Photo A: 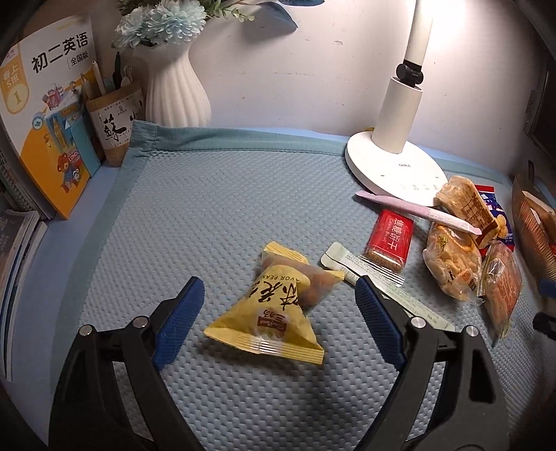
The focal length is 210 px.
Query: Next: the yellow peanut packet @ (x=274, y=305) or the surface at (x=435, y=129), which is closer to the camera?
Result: The yellow peanut packet @ (x=274, y=305)
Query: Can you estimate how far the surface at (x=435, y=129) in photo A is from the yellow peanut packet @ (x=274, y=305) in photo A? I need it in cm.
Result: 41.5cm
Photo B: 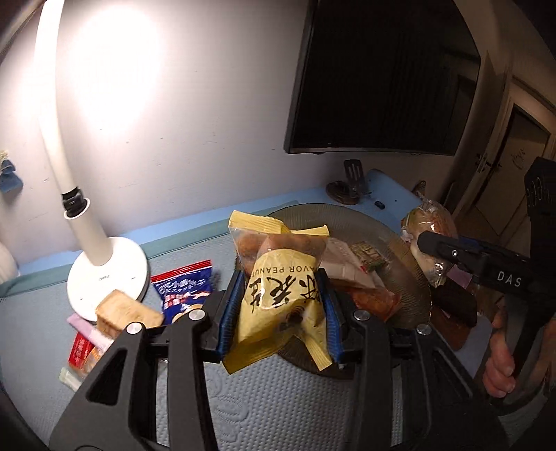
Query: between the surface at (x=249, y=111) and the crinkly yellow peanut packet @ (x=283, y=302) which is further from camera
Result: The surface at (x=249, y=111)
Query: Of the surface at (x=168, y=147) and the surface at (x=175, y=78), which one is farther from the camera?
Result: The surface at (x=168, y=147)
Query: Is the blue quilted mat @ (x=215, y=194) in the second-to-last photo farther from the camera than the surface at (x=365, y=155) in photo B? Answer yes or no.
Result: No
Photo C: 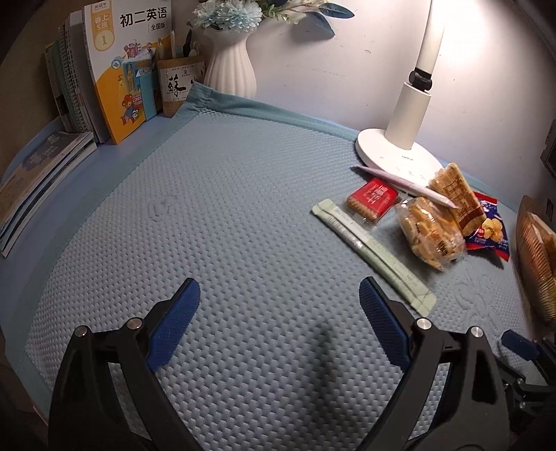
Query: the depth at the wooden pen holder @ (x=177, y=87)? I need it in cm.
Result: 30.0cm
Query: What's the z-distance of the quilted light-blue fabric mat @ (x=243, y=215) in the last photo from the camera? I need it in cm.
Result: 18.6cm
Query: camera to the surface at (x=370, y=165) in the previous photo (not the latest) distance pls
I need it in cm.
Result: 57.9cm
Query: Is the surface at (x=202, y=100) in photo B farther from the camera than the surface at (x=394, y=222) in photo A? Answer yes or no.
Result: Yes
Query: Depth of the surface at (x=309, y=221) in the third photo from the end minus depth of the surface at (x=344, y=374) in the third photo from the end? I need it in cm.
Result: 8.0cm
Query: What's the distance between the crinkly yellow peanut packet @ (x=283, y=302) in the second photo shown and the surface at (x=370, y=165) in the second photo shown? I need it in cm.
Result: 60.4cm
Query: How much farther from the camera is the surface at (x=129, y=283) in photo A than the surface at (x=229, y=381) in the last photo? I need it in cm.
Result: 4.3cm
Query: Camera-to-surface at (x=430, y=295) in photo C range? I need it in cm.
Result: 14.3cm
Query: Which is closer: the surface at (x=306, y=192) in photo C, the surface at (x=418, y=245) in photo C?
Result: The surface at (x=418, y=245) in photo C
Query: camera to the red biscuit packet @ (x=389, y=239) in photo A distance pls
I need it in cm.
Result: 16.8cm
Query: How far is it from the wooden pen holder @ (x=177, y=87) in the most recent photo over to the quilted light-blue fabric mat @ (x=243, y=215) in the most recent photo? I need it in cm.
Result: 30.4cm
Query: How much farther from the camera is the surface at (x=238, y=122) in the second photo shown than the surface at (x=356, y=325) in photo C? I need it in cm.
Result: 19.8cm
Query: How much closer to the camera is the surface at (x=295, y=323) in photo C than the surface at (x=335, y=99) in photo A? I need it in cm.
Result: 15.0cm
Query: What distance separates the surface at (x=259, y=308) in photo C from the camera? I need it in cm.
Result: 13.6cm
